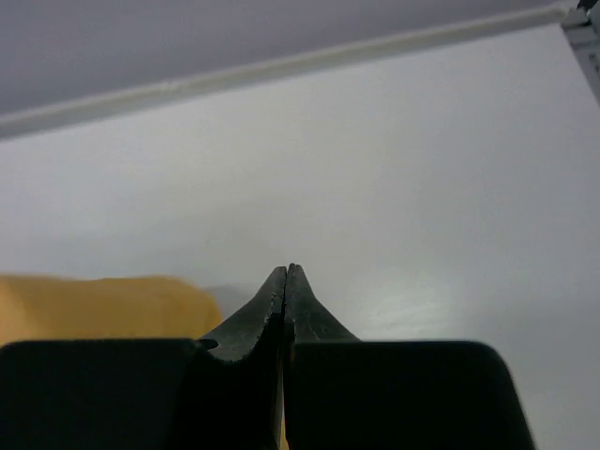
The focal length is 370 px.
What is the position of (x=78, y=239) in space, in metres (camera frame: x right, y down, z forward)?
(-0.246, 0.014, 0.413)

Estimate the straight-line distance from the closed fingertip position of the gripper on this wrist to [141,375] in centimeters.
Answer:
11.6

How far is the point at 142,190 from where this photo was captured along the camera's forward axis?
1.404 feet

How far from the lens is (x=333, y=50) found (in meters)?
0.474

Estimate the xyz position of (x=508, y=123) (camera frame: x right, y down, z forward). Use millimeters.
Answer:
(232, -116, 415)

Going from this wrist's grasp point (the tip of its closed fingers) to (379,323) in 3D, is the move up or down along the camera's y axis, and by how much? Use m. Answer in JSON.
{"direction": "down", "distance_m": 0.072}

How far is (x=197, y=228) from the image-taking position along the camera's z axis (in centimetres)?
40.5

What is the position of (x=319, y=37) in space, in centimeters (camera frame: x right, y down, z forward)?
(2.3, -23.4, 45.9)

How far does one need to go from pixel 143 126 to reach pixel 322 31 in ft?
0.809

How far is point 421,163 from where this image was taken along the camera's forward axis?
408mm

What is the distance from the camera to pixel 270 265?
383 millimetres

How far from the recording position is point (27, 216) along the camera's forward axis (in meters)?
0.431

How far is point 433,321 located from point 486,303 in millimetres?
53

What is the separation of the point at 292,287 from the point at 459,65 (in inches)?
17.25

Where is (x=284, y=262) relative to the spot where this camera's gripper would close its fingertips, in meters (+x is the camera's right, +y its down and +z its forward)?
(-0.011, 0.016, 0.234)

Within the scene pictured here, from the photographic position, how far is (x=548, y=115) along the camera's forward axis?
0.414 metres

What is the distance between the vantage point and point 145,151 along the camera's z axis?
0.447m

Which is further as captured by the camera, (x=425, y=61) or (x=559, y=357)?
(x=425, y=61)

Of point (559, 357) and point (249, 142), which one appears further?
point (249, 142)

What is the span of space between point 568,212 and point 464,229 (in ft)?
0.347

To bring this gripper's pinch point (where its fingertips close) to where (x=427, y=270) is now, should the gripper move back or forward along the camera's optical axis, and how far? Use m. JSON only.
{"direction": "forward", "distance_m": 0.219}

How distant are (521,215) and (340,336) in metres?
0.366

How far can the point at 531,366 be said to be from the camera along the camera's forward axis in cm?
33.1
